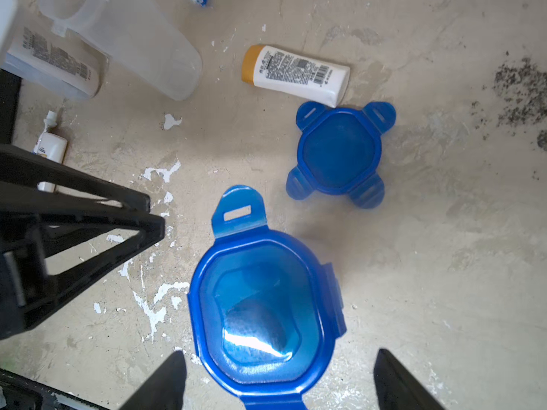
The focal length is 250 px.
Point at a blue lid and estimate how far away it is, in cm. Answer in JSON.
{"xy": [263, 294], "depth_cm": 13.3}
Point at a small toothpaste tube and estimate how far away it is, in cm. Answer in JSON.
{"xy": [278, 70], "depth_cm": 27.0}
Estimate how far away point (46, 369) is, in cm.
39.7
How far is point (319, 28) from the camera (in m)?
0.285
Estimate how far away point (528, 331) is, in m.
0.211
